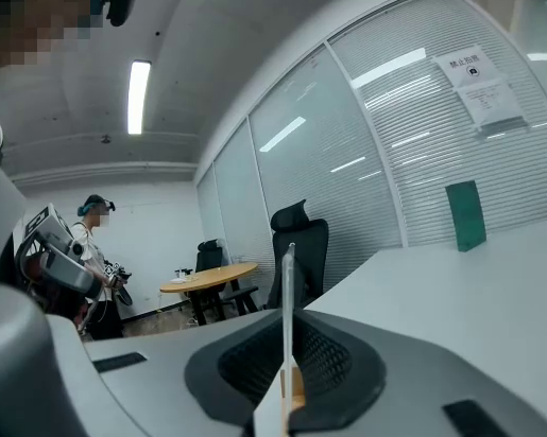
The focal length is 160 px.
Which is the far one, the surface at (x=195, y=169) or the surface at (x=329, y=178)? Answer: the surface at (x=195, y=169)
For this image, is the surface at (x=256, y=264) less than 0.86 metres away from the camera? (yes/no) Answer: no
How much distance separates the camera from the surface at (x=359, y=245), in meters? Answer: around 0.93 metres
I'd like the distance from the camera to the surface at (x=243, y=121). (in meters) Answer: around 1.84 metres
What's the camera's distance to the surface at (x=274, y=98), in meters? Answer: around 1.42 metres
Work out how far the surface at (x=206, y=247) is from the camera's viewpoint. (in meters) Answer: around 2.85 metres
